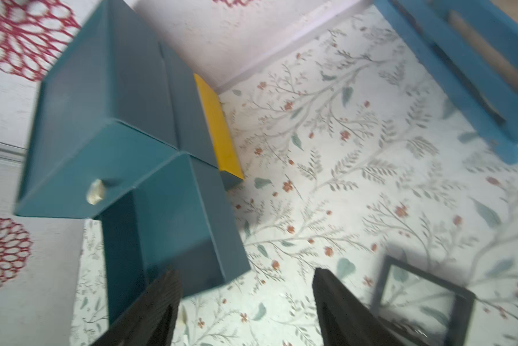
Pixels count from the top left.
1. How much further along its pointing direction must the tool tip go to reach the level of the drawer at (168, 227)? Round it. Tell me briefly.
That'd be 0.16 meters.
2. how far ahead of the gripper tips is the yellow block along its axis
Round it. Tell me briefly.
Approximately 0.23 meters.
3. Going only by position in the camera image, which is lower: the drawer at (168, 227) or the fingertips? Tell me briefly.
In the camera image, the fingertips appear lower than the drawer at (168, 227).
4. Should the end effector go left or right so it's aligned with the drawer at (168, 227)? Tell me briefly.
Left.
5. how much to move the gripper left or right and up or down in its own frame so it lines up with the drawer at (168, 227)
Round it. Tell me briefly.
Shift 0.12 meters left and 0.12 meters down.
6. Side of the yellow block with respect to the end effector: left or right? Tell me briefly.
left
